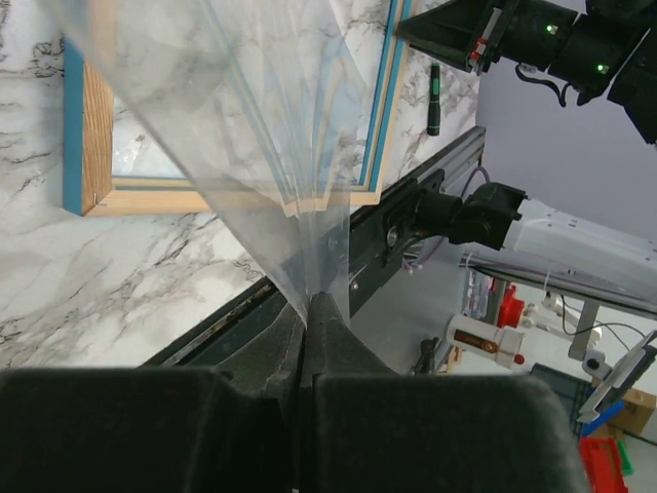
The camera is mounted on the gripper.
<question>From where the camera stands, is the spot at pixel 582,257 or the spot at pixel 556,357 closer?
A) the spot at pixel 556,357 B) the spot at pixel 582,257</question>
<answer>B</answer>
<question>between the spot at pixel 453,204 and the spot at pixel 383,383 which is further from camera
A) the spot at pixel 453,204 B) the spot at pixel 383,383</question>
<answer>A</answer>
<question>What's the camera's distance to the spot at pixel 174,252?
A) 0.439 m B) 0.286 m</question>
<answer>B</answer>
